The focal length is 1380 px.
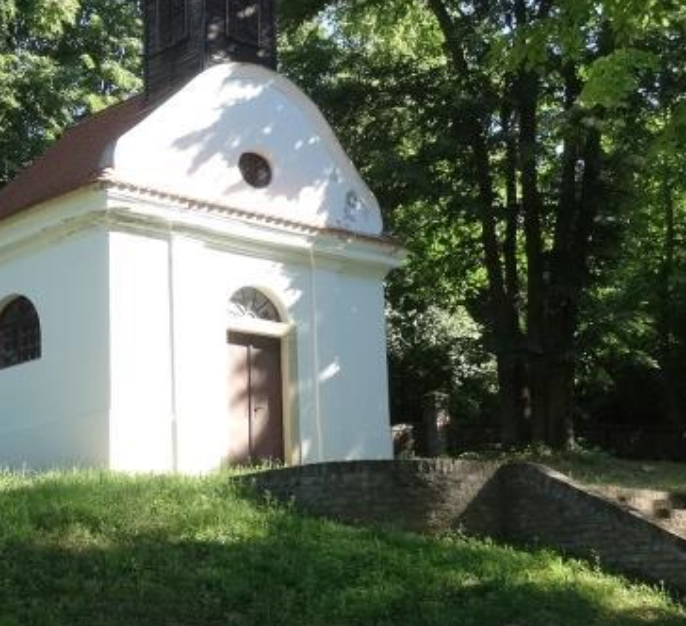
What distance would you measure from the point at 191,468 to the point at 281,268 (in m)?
3.45

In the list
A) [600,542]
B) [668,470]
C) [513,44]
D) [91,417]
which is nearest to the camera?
[513,44]

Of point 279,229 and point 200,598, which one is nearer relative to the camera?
point 200,598

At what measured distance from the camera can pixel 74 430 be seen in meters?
18.3

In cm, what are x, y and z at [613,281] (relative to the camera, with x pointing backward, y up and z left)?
(-2969, 67, -565)

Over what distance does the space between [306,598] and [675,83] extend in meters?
17.3

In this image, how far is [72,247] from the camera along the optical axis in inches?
734

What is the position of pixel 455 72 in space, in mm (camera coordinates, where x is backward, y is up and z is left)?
(-28197, 4874, -2252)

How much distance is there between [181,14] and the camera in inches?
845

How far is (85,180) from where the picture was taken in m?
18.3

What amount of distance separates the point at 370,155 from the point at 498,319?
4233 millimetres

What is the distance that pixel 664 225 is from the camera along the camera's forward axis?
3585 centimetres

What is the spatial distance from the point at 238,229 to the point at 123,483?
18.9ft

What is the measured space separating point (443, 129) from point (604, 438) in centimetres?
911

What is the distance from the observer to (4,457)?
63.7 feet

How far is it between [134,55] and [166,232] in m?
15.4

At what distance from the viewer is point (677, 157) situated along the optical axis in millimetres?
10976

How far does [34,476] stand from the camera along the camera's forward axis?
1662 cm

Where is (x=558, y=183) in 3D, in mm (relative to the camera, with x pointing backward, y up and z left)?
(-29939, 2763, -4568)

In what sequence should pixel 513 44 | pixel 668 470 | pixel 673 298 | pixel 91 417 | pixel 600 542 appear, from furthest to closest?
pixel 673 298, pixel 668 470, pixel 91 417, pixel 600 542, pixel 513 44

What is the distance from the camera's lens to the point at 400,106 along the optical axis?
94.8ft

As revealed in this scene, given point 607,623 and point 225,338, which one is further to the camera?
point 225,338

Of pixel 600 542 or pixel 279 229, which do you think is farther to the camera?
pixel 279 229
